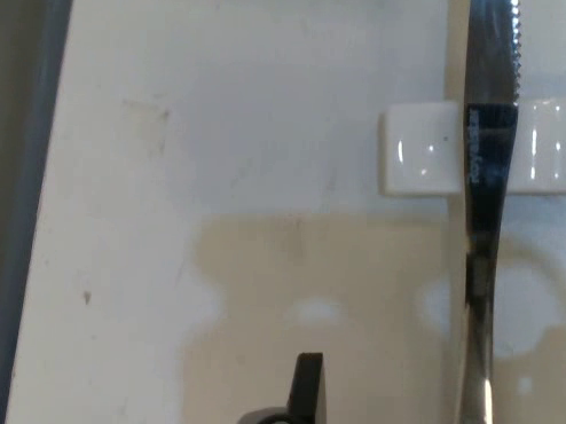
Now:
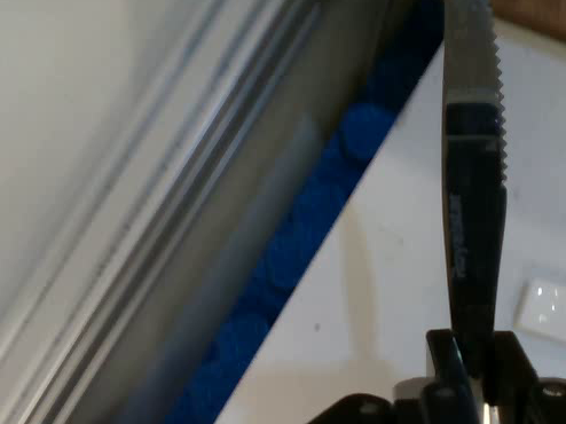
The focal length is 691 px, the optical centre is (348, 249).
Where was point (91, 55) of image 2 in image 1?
out of view
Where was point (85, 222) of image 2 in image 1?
out of view
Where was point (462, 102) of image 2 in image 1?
moved
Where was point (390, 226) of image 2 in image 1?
[139, 94]
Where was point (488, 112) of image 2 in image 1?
moved
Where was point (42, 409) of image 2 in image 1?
out of view
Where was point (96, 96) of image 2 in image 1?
out of view
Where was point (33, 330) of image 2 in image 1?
out of view
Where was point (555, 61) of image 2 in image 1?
out of view
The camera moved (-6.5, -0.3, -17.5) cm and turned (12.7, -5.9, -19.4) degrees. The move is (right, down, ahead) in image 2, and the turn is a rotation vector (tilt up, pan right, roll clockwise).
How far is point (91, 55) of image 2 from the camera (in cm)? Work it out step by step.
Match in image 1: out of view, so can't triangulate
Depth by eye ≈ 49.2 cm
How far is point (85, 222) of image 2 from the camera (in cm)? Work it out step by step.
Match in image 1: out of view, so can't triangulate
Depth by eye ≈ 50.8 cm
